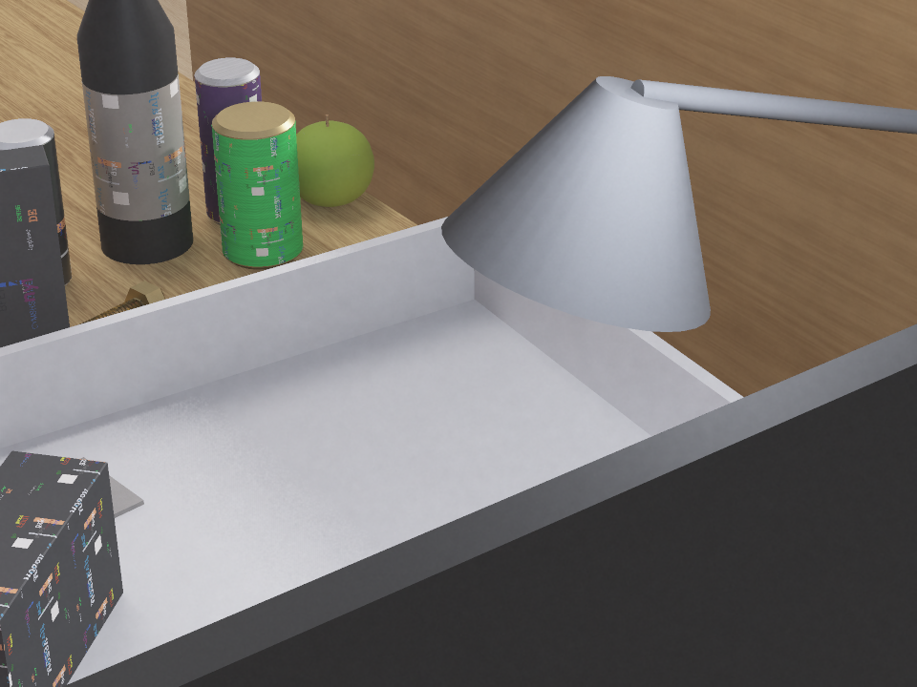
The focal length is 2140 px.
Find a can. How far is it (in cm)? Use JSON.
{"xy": [258, 184], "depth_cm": 168.8}
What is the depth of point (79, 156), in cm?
192.2
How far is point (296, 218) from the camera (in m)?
1.73
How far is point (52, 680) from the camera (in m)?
1.25
